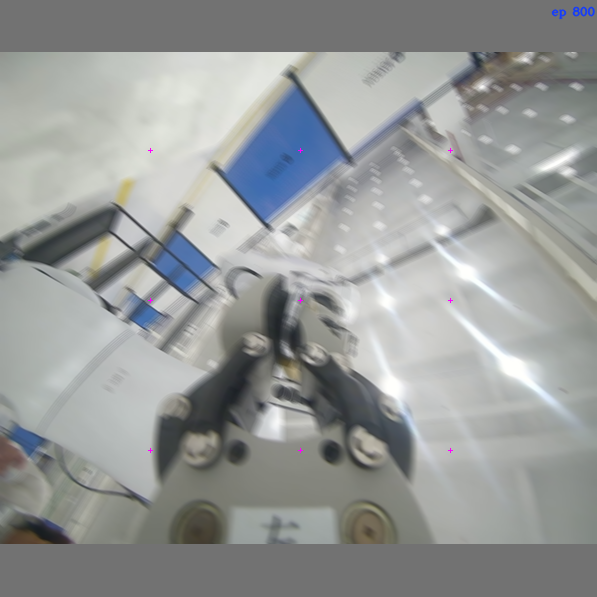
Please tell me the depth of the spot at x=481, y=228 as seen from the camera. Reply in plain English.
773 cm, roughly.
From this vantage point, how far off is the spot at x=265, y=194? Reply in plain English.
About 322 cm.
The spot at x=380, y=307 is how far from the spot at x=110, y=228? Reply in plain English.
They're about 882 cm apart.
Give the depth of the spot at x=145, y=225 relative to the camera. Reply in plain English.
The depth is 295 cm.
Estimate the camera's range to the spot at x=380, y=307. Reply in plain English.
It's about 897 cm away.
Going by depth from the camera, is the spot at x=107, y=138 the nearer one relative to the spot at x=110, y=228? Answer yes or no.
yes
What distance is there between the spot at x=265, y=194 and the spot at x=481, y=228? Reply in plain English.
862 cm or so.
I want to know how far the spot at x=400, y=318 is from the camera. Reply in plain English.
About 838 cm from the camera.
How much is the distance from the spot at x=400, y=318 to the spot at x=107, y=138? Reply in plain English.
The distance is about 930 cm.
